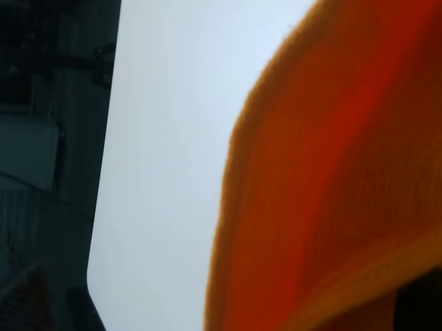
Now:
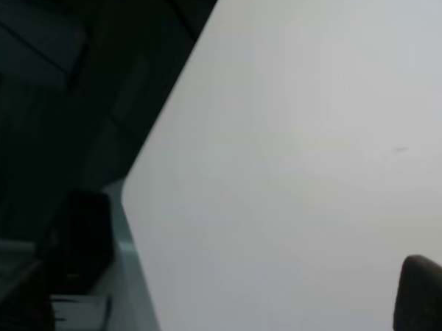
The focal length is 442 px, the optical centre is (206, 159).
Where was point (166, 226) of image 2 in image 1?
[124, 310]
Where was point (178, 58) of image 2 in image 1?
hidden
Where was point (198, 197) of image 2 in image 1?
[139, 275]
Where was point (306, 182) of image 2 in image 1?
[197, 240]
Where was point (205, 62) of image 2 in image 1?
[121, 155]
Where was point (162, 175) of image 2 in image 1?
[113, 263]
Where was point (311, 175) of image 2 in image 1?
[199, 233]
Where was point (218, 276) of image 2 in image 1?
out of view
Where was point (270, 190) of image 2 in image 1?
[179, 254]
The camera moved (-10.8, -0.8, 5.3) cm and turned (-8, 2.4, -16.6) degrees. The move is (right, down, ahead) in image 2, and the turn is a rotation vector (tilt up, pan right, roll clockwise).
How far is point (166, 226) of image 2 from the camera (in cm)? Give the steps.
Match in image 1: (124, 310)
Lens distortion: small
Corrected for the turn = (124, 310) rotated by (8, -2.4, 16.6) degrees = (78, 215)
Parallax in x = 78 - 166 = -88 px
Pixels from centre = 78 - 206 = -128 px
Depth = (focal length * move right - pixels from centre * move ahead) / parallax = (442 * (-10.8) - (-128) * 5.3) / (-88) = (-4773.6 - (-678.4)) / (-88) = -4095.2 / (-88) = 46.5 cm
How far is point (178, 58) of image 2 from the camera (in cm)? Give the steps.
Match in image 1: hidden, so can't triangulate
Depth by eye ≈ 163.4 cm
